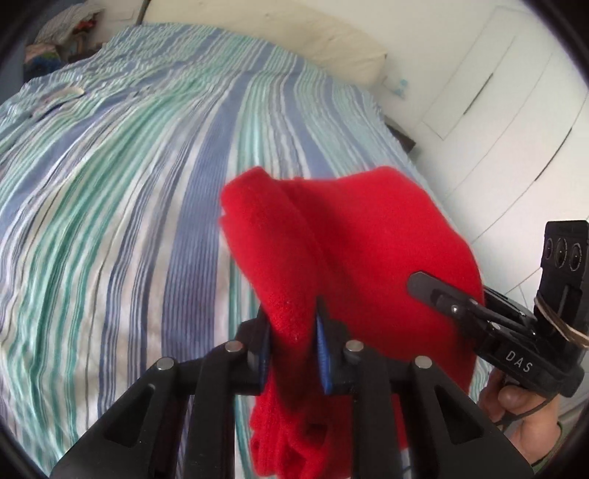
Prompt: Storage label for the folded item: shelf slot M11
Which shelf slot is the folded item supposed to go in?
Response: The folded item should go in shelf slot M11.

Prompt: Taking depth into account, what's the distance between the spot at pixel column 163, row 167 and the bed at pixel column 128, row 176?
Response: approx 56 millimeters

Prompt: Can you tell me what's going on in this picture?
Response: A black gripper is holding a piece of red fabric over a bed with striped covers, and a hand is visible at the lower right.

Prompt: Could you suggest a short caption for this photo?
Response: Gripper holding up red fabric

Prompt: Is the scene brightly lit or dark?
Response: Fairly bright, with soft light

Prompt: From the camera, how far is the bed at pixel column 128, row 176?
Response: It's 245 millimeters away.

